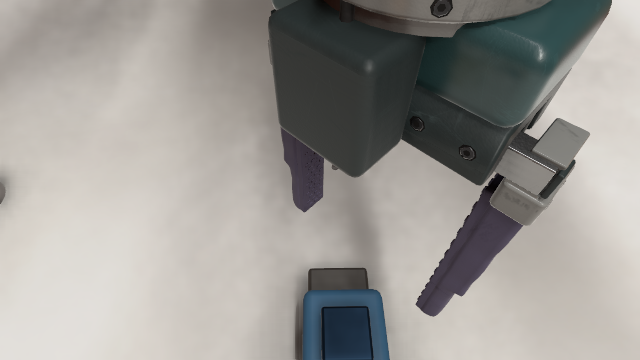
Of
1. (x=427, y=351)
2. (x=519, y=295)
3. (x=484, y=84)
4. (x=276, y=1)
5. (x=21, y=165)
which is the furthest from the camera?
(x=21, y=165)

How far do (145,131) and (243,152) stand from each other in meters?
0.109

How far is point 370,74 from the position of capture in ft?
0.234

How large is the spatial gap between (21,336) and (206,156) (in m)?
0.194

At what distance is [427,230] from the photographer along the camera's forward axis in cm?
30.7

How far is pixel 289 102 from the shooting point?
9.6cm

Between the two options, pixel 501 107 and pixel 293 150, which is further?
pixel 293 150

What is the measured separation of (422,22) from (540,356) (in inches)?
10.41

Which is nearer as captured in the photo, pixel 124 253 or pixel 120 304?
pixel 120 304

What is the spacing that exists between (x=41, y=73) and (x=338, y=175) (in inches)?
15.17

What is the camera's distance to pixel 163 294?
0.892 feet

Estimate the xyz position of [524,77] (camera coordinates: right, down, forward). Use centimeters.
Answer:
(4.0, -2.0, 7.1)

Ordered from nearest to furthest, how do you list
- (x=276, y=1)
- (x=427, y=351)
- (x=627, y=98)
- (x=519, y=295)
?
(x=276, y=1) → (x=427, y=351) → (x=519, y=295) → (x=627, y=98)

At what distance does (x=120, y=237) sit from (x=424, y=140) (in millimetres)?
286

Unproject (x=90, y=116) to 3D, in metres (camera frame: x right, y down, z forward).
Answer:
(-0.247, -0.068, 0.391)

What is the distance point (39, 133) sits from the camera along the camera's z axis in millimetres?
375

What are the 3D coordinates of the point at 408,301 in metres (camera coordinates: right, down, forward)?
(0.066, 0.090, 0.270)

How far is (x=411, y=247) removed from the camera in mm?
297

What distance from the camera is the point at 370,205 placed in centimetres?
32.3

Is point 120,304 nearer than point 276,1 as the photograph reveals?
No

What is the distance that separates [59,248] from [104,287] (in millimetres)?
58

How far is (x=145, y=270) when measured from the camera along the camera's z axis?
283 millimetres

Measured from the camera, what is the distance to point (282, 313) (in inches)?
10.39
